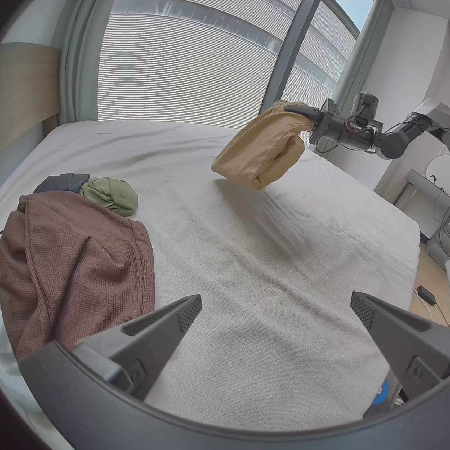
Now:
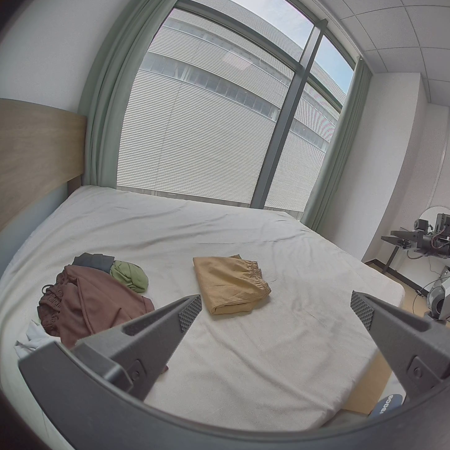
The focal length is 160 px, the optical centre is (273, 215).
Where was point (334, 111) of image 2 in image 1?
[349, 37]
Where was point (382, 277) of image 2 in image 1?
[399, 212]
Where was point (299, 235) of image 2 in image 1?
[313, 160]
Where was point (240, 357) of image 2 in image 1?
[289, 293]
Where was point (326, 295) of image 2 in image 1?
[358, 217]
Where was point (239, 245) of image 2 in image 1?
hidden
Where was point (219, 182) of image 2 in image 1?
[218, 102]
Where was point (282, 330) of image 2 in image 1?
[327, 252]
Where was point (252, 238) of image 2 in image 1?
hidden
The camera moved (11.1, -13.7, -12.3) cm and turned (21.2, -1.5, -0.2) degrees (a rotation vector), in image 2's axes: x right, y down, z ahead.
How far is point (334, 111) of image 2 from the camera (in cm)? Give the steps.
Match in image 1: (349, 37)
Lens distortion: too large to triangulate
Depth by eye ≈ 192.9 cm
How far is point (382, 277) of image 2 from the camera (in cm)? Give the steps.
Match in image 1: (399, 212)
Lens distortion: too large to triangulate
Depth by eye ≈ 98.8 cm
